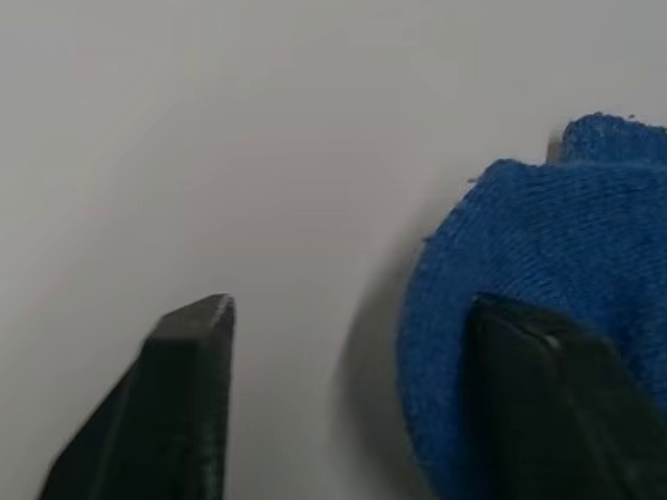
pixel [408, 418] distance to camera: 8.7 cm.
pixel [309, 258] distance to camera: 12.1 cm.
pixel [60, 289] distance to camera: 11.3 cm.
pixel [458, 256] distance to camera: 9.9 cm.
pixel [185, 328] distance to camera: 8.0 cm.
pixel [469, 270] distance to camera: 9.9 cm.
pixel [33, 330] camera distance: 10.8 cm.
